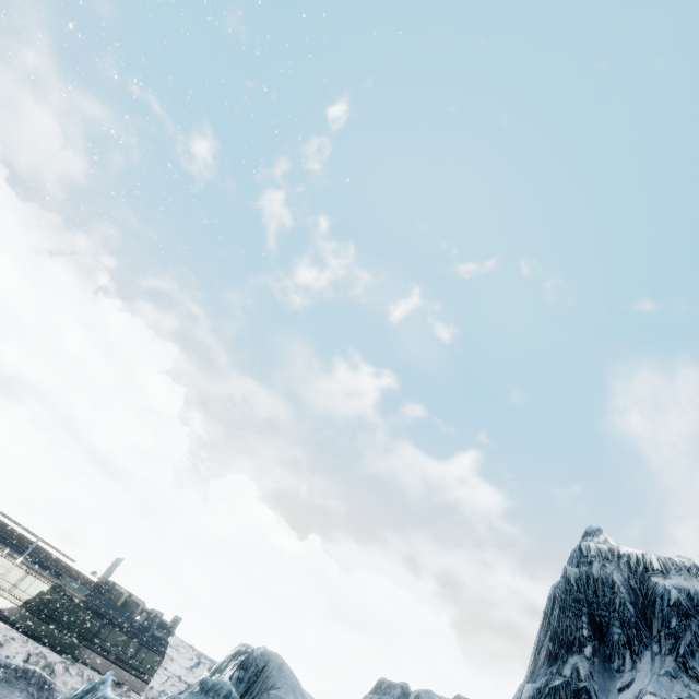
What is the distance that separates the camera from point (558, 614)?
59.4 feet

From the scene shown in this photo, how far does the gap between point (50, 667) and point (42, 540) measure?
13.9 meters

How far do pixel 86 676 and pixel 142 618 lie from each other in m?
17.0

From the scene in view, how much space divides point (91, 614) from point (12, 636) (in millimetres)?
6321

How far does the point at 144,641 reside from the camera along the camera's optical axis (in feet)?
97.4

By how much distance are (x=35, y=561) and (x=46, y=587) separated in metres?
7.13

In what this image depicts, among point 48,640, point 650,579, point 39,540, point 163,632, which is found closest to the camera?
point 650,579

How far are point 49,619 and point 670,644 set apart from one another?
3897 centimetres

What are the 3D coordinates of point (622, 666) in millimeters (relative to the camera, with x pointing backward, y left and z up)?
(-14898, -11616, -13525)

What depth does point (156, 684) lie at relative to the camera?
111 feet

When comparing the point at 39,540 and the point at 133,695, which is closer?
the point at 133,695

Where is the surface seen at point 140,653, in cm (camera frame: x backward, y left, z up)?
(-2902, 1736, -2525)

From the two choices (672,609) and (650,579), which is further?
(650,579)

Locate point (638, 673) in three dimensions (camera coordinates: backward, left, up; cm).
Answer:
(-1435, -1186, -1330)

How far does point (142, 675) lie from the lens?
2861 centimetres

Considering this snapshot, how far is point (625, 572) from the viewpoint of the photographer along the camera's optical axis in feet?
62.6

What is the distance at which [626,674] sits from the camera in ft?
47.7

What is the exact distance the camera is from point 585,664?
15.3m

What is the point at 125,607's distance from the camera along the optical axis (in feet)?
101

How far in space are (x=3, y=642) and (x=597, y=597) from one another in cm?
3467

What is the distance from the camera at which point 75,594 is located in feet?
92.8

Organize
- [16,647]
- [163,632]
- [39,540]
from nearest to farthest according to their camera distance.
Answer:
[16,647] < [39,540] < [163,632]

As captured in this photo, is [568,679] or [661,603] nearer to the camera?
[568,679]
